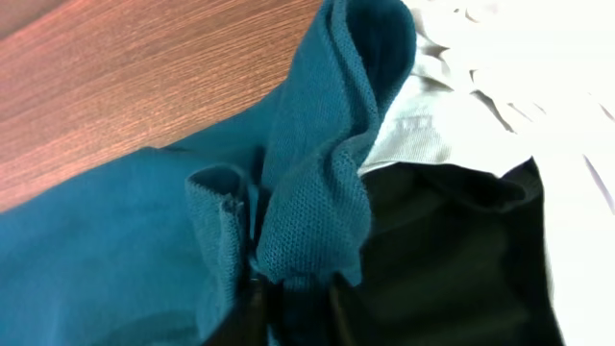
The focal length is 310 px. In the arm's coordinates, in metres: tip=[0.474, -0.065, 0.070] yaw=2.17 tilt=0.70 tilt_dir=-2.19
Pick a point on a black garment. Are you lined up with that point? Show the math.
Black garment: pixel (454, 286)
Where the gripper would land if lowered straight down: (303, 286)
Error right in the picture ≈ 0.053 m
Error up in the picture ≈ -0.008 m
Picture right, in the arm's axes = (cos(yaw), sin(yaw)) = (cos(2.17), sin(2.17)) = (-0.564, 0.826)
Picture up, in the arm's axes = (-sin(yaw), cos(yaw)) = (-0.826, -0.564)
Move = error right × picture right + error up × picture up = 0.053 × (-0.564, 0.826) + (-0.008) × (-0.826, -0.564) = (-0.023, 0.048) m
New position = tip + move = (0.474, -0.065) + (-0.023, 0.048) = (0.451, -0.017) m
Length of the move = √((-0.023)² + 0.048²) = 0.053 m
Lined up (within 0.02 m)? 0.053 ≥ 0.02, so no
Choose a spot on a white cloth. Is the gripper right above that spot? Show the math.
White cloth: pixel (522, 51)
Where the gripper would land if lowered straight down: (303, 286)
Error right in the picture ≈ 0.089 m
Error up in the picture ≈ 0.100 m
Picture right, in the arm's axes = (cos(yaw), sin(yaw)) = (cos(2.17), sin(2.17)) = (-0.564, 0.826)
Picture up, in the arm's axes = (-sin(yaw), cos(yaw)) = (-0.826, -0.564)
Move = error right × picture right + error up × picture up = 0.089 × (-0.564, 0.826) + 0.100 × (-0.826, -0.564) = (-0.133, 0.017) m
New position = tip + move = (0.474, -0.065) + (-0.133, 0.017) = (0.341, -0.048) m
Length of the move = √((-0.133)² + 0.017²) = 0.134 m
Lined up (within 0.02 m)? 0.134 ≥ 0.02, so no
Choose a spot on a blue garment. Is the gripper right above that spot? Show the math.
Blue garment: pixel (133, 246)
Where the gripper would land if lowered straight down: (303, 286)
Error right in the picture ≈ -0.143 m
Error up in the picture ≈ 0.009 m
Picture right, in the arm's axes = (cos(yaw), sin(yaw)) = (cos(2.17), sin(2.17)) = (-0.564, 0.826)
Picture up, in the arm's axes = (-sin(yaw), cos(yaw)) = (-0.826, -0.564)
Move = error right × picture right + error up × picture up = -0.143 × (-0.564, 0.826) + 0.009 × (-0.826, -0.564) = (0.073, -0.123) m
New position = tip + move = (0.474, -0.065) + (0.073, -0.123) = (0.547, -0.188) m
Length of the move = √(0.073² + (-0.123)²) = 0.143 m
Lined up (within 0.02 m)? 0.143 ≥ 0.02, so no
